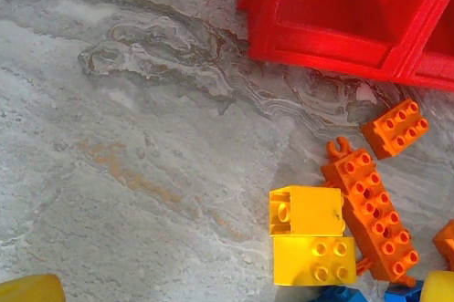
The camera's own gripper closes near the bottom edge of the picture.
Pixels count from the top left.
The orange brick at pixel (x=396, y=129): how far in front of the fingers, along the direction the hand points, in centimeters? 20.2
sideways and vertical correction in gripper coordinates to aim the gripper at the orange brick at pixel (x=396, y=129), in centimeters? 12.6 right, then 3.0 down
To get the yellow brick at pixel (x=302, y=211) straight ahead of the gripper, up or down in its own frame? down
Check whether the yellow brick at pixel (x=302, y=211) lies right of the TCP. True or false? True
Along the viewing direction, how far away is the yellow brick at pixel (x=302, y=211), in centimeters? 22.7
